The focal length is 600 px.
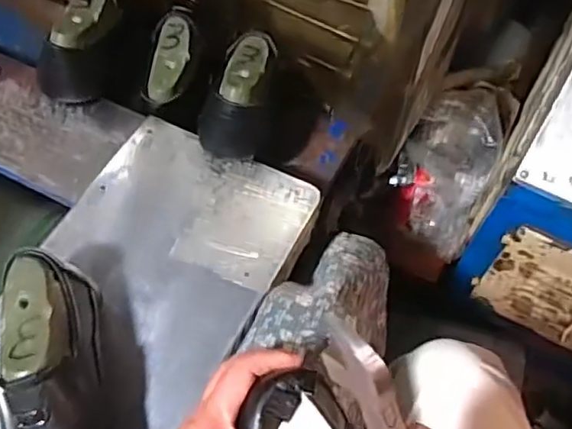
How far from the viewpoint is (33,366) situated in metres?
0.448

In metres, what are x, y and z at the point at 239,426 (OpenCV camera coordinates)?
(-0.030, 0.138, 0.390)

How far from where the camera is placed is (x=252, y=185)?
626 millimetres

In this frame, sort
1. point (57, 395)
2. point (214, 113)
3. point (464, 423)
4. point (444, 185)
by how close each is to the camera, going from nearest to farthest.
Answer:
point (57, 395) → point (464, 423) → point (214, 113) → point (444, 185)

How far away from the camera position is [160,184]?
0.637m

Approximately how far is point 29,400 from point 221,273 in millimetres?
205

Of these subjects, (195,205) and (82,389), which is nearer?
(82,389)

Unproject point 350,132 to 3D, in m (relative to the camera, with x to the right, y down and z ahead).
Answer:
(0.080, -0.102, 0.737)

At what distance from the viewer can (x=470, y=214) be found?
1.000 metres

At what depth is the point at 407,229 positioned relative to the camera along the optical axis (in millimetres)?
1032

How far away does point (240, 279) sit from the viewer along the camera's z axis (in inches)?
22.82

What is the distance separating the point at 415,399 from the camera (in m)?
0.539

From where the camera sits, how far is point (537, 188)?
0.759 m

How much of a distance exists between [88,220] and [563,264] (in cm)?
63.9

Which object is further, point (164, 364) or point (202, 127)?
point (202, 127)

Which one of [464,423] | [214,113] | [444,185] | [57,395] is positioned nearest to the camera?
[57,395]

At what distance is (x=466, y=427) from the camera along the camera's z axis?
503 millimetres

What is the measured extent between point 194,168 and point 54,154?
0.528 feet

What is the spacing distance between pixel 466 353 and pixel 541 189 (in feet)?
0.993

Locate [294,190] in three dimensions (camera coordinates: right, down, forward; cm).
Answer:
(0.9, -2.5, 61.9)

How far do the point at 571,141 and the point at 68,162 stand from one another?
0.602 m

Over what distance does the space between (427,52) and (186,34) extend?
0.284 meters
